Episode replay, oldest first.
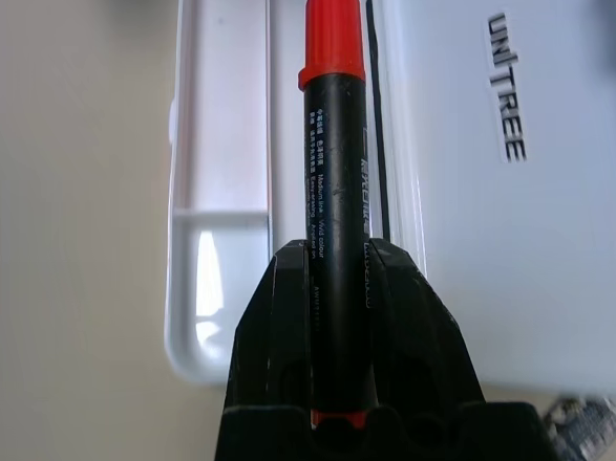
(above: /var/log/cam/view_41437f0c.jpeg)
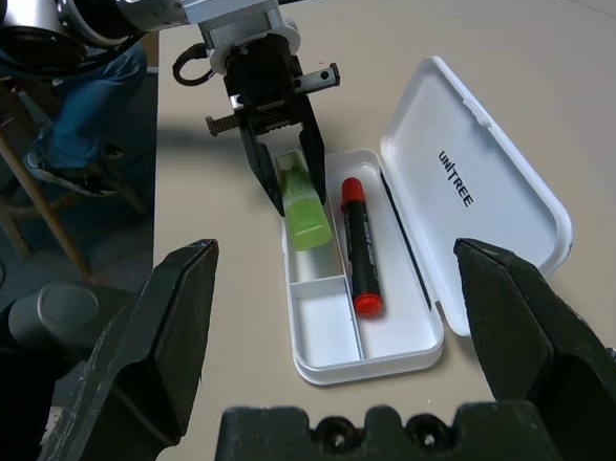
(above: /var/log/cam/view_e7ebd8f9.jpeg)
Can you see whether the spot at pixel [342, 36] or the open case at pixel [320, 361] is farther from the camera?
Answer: spot at pixel [342, 36]
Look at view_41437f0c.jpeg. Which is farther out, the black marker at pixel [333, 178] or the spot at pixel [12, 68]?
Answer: spot at pixel [12, 68]
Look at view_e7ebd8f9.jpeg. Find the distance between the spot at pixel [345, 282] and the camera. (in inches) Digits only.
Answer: 10.4
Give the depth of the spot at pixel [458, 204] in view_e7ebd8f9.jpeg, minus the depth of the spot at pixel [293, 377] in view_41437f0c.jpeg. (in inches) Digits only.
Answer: 6.9
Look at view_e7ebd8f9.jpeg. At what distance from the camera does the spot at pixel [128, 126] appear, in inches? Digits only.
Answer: 72.0
